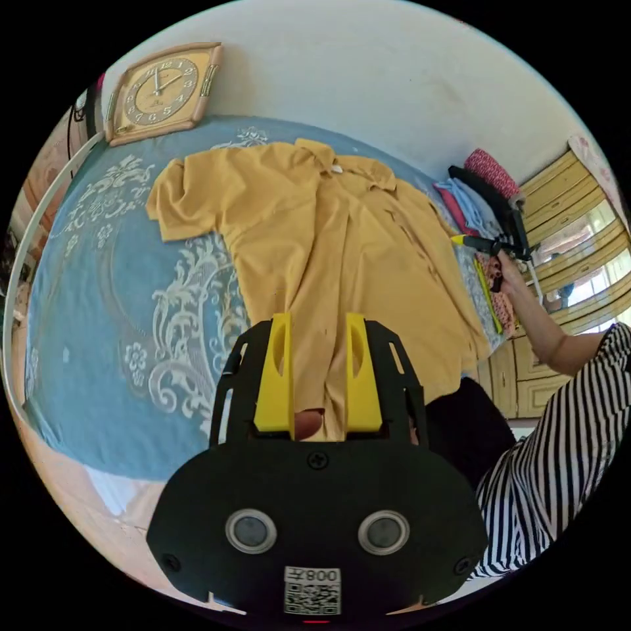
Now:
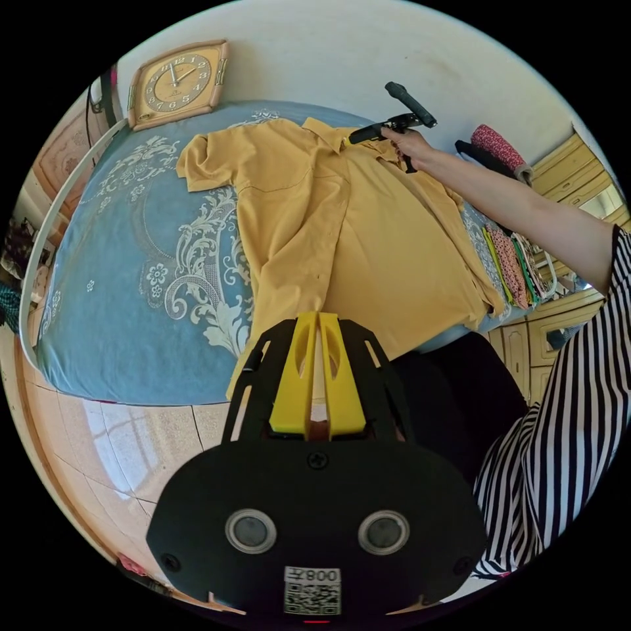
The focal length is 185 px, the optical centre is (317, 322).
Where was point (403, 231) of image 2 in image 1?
[400, 282]
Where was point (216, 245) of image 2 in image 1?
[199, 322]
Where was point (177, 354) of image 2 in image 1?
[176, 447]
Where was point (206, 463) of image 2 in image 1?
on the gripper
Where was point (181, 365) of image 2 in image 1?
[183, 457]
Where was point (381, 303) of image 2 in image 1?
hidden
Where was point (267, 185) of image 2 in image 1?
[253, 236]
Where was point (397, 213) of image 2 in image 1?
[393, 262]
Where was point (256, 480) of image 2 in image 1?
on the gripper
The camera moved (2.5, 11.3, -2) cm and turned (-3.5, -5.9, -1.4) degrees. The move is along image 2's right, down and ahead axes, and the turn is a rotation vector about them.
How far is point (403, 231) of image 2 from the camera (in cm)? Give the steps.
Same point in image 1: (400, 282)
Lens distortion: too large to triangulate
Depth ≈ 39.4 cm
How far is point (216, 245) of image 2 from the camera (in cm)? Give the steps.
Same point in image 1: (199, 322)
Lens distortion: too large to triangulate
Depth ≈ 27.5 cm
